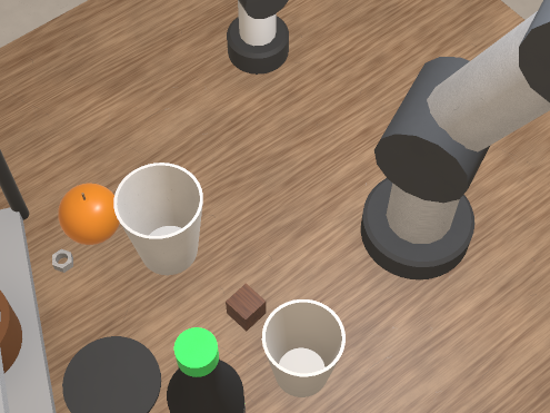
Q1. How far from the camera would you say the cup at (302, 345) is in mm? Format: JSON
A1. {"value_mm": 859}

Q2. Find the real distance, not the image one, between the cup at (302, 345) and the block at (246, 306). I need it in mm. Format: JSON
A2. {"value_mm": 65}

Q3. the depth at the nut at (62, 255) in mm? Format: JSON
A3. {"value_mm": 914}

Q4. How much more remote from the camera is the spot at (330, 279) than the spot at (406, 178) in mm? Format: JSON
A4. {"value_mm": 125}

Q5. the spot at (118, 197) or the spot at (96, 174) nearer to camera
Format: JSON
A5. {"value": "spot at (118, 197)"}

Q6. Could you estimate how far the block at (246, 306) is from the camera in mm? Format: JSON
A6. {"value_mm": 860}

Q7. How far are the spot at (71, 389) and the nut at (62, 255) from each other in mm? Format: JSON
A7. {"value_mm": 143}

